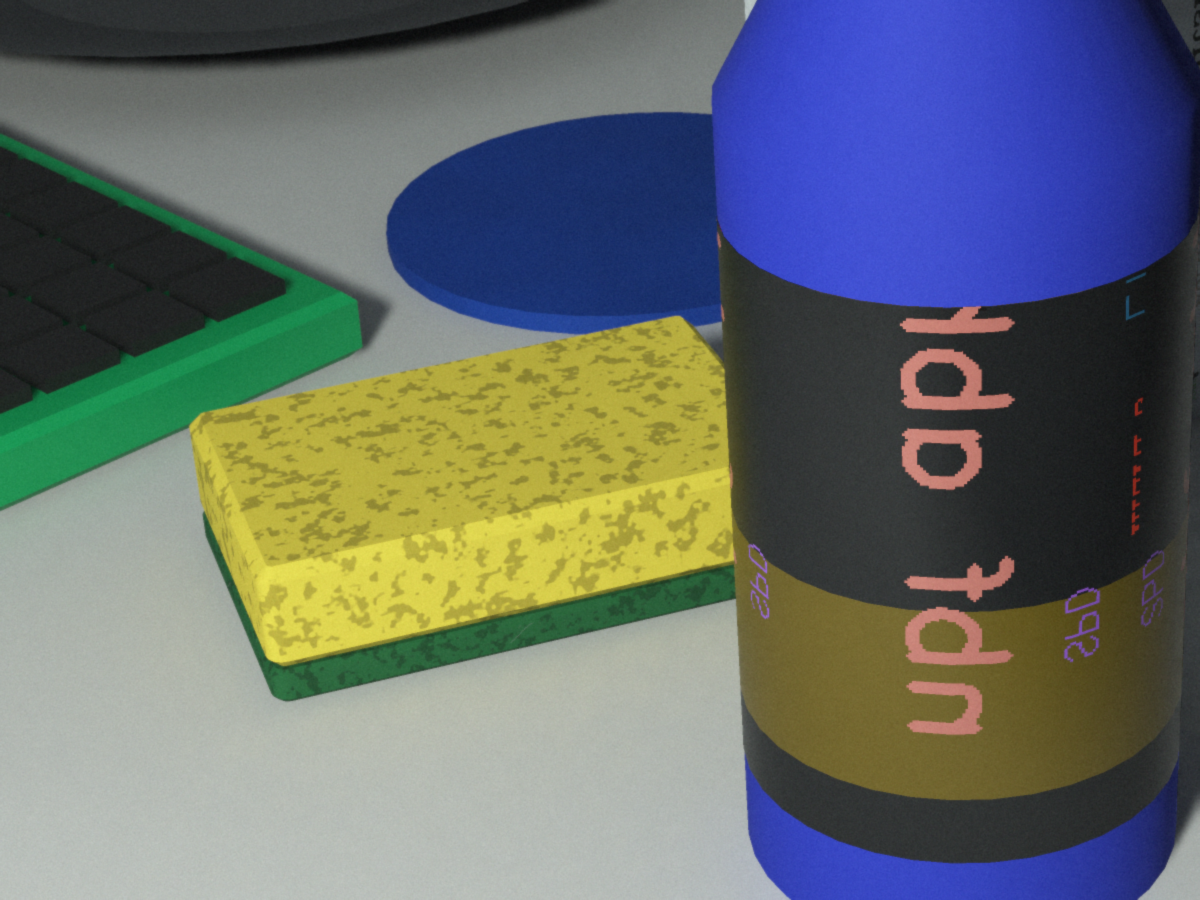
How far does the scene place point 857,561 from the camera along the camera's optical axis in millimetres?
369

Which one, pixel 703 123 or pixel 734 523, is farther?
pixel 703 123

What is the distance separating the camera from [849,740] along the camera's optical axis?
383mm

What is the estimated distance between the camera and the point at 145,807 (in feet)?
1.431

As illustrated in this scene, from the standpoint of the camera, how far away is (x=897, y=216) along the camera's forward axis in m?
0.343

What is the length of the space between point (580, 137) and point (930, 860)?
11.24 inches

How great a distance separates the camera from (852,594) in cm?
37.2

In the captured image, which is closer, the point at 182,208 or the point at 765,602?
the point at 765,602

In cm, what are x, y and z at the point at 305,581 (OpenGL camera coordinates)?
(-4.5, -2.0, -44.9)

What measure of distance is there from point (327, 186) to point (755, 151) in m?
0.295

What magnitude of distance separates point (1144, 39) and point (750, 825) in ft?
0.429

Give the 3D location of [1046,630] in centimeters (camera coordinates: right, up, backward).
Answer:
(5.7, -2.3, -37.0)

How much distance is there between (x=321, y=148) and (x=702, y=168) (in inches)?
3.60

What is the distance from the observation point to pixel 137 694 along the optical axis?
1.520 ft

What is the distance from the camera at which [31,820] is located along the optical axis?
0.435m

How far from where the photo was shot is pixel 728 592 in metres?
0.474

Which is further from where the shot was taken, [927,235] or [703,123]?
[703,123]
